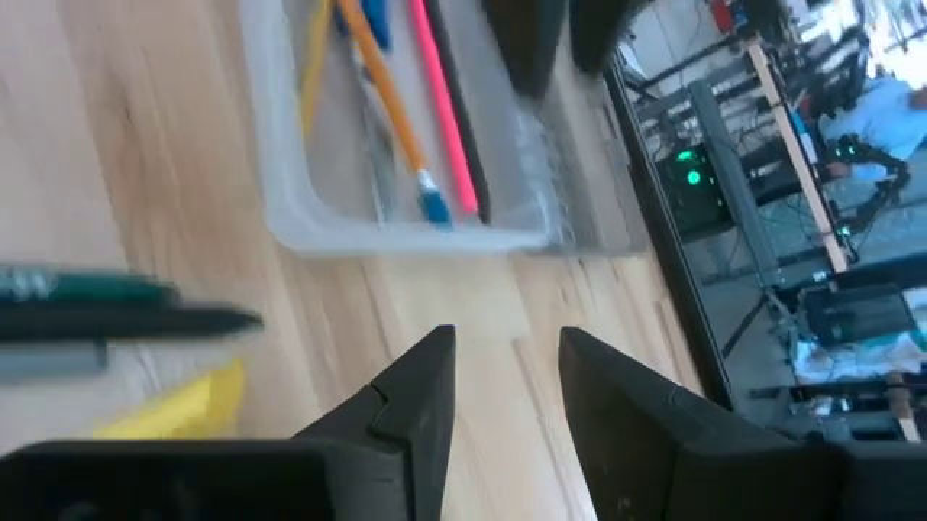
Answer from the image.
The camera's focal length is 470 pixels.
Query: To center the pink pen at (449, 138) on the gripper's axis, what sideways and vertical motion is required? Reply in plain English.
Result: Aligning the claw with the pink pen at (449, 138) in the gripper's own frame takes 1.9 cm left and 3.2 cm up.
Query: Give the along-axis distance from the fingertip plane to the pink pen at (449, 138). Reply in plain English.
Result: The approach depth from the fingertips to the pink pen at (449, 138) is about 14.7 cm.
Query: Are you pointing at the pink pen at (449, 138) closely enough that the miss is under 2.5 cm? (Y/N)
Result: N
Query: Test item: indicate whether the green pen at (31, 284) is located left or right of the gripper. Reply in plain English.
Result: With the gripper as reference, the green pen at (31, 284) sits to the left.
